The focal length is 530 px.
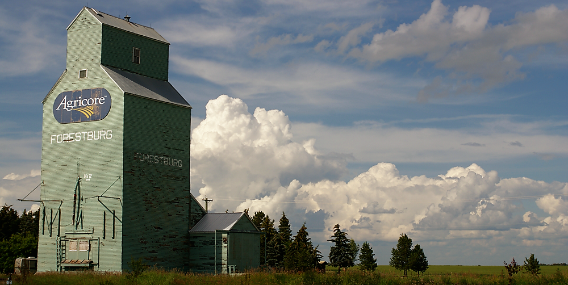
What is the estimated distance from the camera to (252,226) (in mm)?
46094

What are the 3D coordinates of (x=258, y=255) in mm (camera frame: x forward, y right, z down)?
(45625, -2194, 9835)

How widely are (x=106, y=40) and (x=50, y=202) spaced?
13.8 m

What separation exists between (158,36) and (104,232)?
18991mm

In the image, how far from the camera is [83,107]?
137 feet

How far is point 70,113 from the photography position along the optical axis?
138 feet

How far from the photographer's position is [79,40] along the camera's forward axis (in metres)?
43.7

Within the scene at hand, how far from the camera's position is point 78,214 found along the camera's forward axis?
40250 millimetres

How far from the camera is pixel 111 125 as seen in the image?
40156 mm

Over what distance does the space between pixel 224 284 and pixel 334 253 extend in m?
48.9

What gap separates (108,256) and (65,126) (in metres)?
11.2

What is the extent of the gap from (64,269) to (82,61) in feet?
54.2

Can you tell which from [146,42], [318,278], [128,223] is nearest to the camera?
[318,278]

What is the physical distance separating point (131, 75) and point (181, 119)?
5499 millimetres

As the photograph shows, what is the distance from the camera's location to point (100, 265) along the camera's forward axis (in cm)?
3878

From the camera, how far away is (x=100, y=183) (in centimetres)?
3972

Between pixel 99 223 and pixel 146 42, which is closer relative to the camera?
pixel 99 223

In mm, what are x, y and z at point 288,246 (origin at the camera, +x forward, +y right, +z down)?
(70250, 569, 13928)

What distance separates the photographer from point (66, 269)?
131 ft

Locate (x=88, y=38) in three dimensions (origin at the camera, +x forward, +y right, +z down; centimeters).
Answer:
(4319, -1603, -856)

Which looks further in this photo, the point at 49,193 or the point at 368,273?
the point at 49,193

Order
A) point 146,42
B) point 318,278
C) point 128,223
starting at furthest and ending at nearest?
point 146,42
point 128,223
point 318,278
